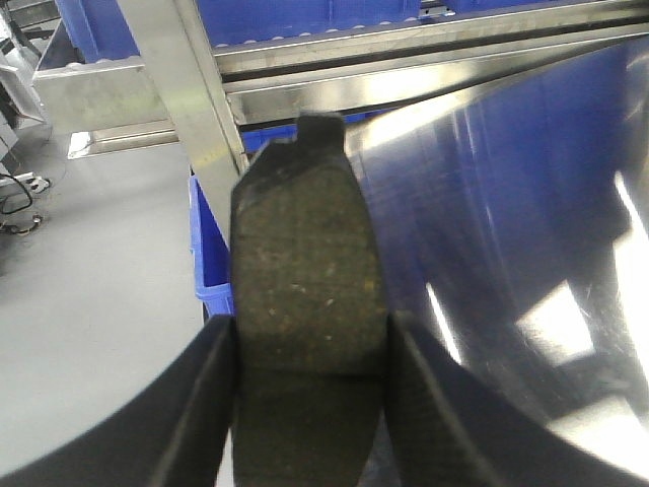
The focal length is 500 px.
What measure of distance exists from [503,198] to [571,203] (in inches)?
2.06

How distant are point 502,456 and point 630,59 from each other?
63.4 centimetres

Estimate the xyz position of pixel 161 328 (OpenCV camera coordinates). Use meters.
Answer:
(-0.435, 0.308, 1.460)

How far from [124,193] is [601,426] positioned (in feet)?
6.32

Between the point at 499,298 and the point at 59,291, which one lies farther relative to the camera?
the point at 59,291

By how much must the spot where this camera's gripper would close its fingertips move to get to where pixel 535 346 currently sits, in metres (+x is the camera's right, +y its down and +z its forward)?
(0.146, 0.051, 0.209)

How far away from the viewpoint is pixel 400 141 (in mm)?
533

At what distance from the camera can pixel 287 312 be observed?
110mm

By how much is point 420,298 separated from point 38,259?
69.94 inches

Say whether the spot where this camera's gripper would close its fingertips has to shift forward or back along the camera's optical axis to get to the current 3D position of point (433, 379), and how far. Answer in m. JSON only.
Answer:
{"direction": "back", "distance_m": 0.033}

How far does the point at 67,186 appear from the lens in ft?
6.88

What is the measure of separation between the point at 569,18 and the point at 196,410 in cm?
71.1

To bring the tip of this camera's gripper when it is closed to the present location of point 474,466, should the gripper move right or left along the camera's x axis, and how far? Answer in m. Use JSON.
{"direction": "right", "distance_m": 0.020}

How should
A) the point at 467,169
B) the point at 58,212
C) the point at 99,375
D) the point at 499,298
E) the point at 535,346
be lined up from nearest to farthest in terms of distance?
the point at 535,346 → the point at 499,298 → the point at 467,169 → the point at 99,375 → the point at 58,212

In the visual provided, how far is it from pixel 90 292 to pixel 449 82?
4.620 ft

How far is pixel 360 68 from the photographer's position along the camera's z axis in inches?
22.67

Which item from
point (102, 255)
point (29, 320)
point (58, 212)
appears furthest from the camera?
point (58, 212)

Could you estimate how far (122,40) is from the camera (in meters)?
0.61

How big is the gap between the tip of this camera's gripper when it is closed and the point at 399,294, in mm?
273

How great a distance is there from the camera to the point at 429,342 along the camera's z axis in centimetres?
10.0

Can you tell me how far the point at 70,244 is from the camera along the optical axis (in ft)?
5.99

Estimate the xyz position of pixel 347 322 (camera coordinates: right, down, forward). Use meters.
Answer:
(0.008, 0.022, 0.111)

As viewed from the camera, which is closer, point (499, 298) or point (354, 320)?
point (354, 320)

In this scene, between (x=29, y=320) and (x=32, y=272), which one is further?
(x=32, y=272)

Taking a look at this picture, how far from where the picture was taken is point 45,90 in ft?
1.75

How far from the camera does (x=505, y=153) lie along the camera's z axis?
0.49m

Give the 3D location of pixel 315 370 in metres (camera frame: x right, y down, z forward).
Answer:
(0.001, 0.034, 0.113)
